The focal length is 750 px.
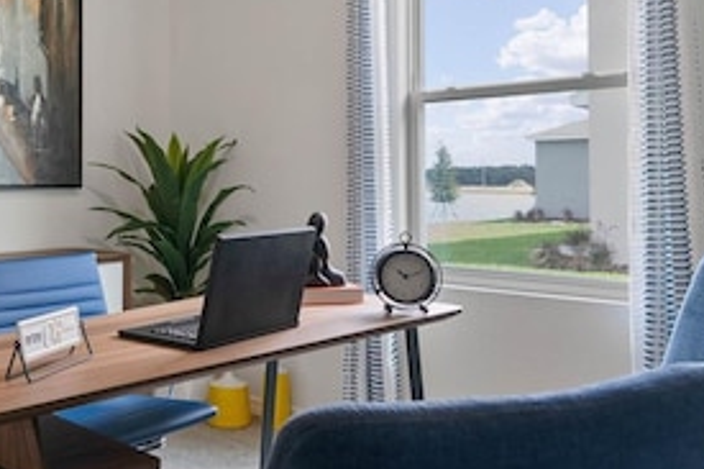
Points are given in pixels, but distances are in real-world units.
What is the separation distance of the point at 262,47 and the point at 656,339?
2145mm

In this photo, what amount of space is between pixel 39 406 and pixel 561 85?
245 centimetres

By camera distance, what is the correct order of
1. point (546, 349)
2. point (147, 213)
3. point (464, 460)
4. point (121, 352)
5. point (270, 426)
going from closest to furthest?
1. point (464, 460)
2. point (121, 352)
3. point (270, 426)
4. point (546, 349)
5. point (147, 213)

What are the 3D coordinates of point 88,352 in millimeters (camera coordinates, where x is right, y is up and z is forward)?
(-565, -254, 1533)

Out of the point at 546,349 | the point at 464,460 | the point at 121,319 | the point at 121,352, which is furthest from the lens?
the point at 546,349

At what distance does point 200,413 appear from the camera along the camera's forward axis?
7.16 ft

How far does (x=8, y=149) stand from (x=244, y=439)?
170 cm

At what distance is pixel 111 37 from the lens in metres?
3.71

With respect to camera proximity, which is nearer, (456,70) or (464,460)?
(464,460)

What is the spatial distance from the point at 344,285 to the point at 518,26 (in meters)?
1.41

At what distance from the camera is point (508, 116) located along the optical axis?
323cm

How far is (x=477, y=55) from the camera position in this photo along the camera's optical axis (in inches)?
129

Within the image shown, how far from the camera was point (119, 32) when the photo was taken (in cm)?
375

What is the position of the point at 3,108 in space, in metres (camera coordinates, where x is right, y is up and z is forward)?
(-1.56, 0.57, 3.13)

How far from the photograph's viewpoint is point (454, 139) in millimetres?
3347

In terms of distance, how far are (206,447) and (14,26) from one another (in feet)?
6.81

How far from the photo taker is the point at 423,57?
3403 millimetres

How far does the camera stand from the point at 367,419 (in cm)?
65

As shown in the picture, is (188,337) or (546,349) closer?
(188,337)

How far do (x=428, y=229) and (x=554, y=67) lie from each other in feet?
2.60

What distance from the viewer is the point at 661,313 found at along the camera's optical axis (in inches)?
104

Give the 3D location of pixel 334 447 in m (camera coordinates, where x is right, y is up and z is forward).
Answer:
(-0.02, -0.17, 0.64)

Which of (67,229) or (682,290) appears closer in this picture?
(682,290)
